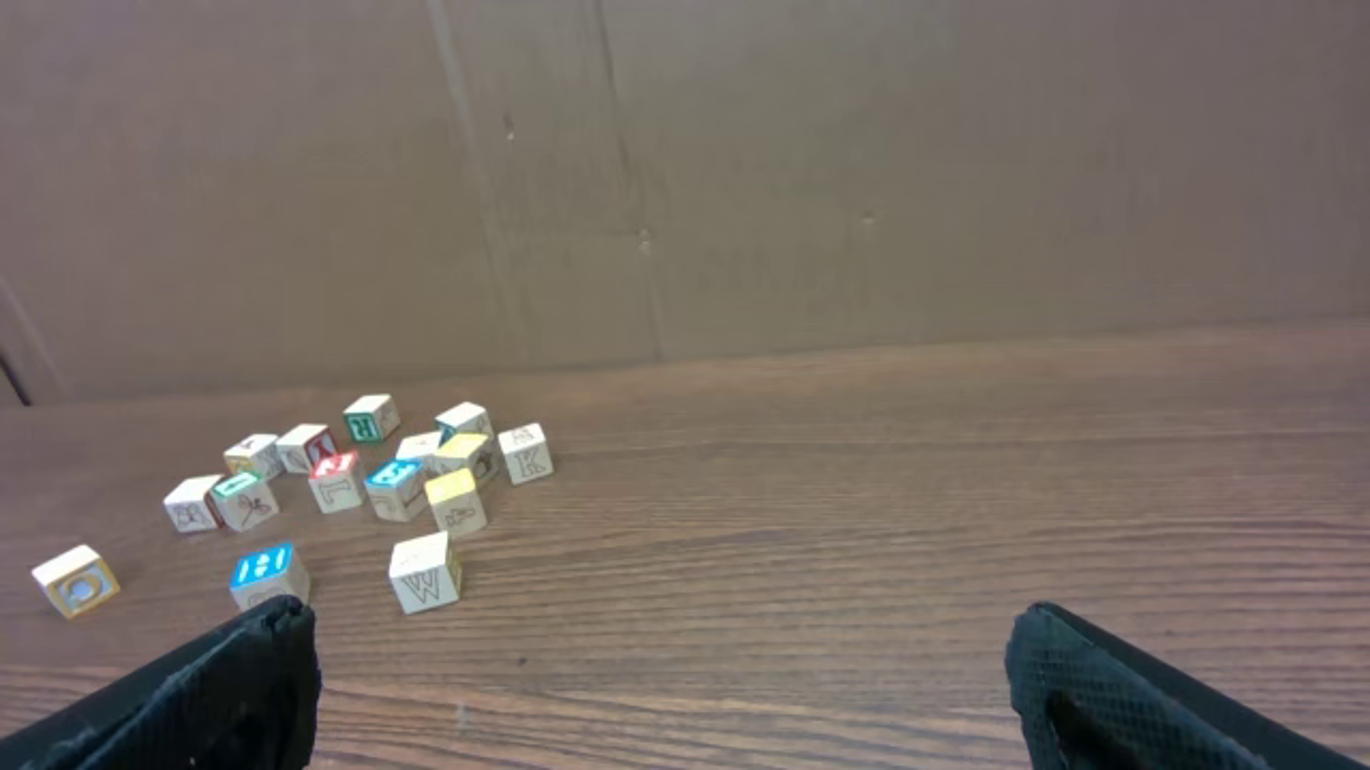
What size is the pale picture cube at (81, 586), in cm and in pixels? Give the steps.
Physical span: about 3.8 cm
Edge pixels: (60, 556), (94, 606)
Span in pixels = sqrt((94 - 60)^2 + (606 - 556)^2) = 60 px
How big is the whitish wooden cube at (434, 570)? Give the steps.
Physical span: about 3.6 cm
Edge pixels: (393, 581), (459, 564)
Span in pixels = sqrt((459 - 393)^2 + (581 - 564)^2) = 68 px
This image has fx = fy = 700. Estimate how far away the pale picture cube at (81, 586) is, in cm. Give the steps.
Depth = focal length * physical span / span in pixels = 700 * 3.8 / 60 = 44.3 cm
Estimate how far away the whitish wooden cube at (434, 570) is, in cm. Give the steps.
Depth = focal length * physical span / span in pixels = 700 * 3.6 / 68 = 37.1 cm
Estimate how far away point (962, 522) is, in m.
0.39
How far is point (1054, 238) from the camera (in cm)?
54.9
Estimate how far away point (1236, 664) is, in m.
0.28
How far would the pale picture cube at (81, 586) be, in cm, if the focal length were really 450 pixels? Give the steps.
Depth = focal length * physical span / span in pixels = 450 * 3.8 / 60 = 28.5 cm
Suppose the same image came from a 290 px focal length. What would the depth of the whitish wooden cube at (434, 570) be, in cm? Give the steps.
Depth = focal length * physical span / span in pixels = 290 * 3.6 / 68 = 15.4 cm
